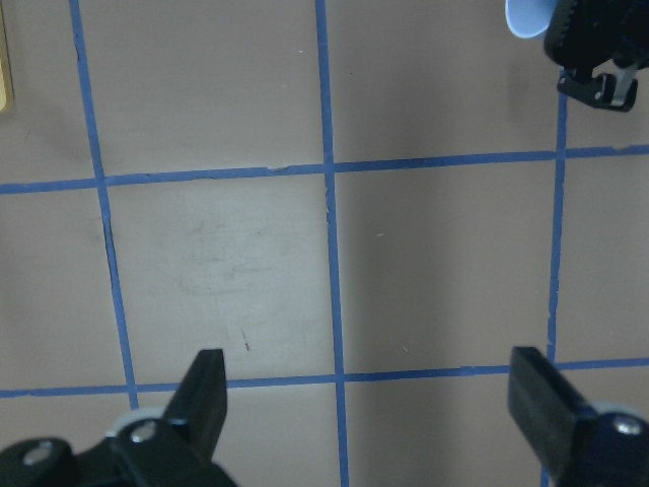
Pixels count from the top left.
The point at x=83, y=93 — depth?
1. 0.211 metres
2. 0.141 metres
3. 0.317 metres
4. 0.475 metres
4. 0.475 metres
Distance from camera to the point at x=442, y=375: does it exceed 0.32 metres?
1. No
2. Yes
2. Yes
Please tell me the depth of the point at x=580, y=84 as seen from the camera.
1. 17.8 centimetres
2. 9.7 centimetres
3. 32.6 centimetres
3. 32.6 centimetres
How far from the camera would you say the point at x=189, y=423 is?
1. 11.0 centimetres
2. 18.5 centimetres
1. 11.0 centimetres
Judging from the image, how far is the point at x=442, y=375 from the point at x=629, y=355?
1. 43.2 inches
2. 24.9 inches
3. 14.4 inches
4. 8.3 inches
4. 8.3 inches
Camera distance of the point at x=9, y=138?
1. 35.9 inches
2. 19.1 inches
2. 19.1 inches
